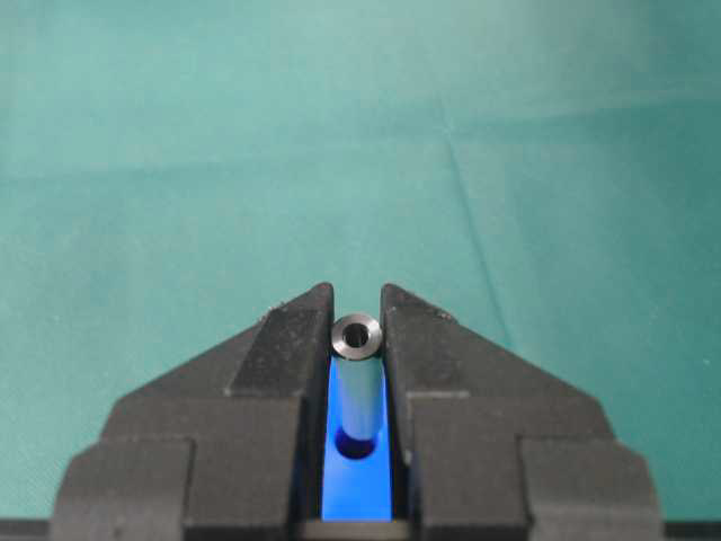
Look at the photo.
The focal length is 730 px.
**Is it pixel (438, 380) or pixel (463, 18) that's closer to the camera? Tell me briefly.**
Pixel (438, 380), I think.

**How far is pixel (585, 438) from where the picture was taken, in cm? Tell me briefly.**
It's roughly 8.6 cm from the lens.

**From this vantage point, how far off is pixel (113, 513), in cm? Tell me briefly.**
7.8 cm.

**Work out how far pixel (505, 375) is from the camera's viewpoint. Give it in cm. Tell me briefly.**
Roughly 10.3 cm.

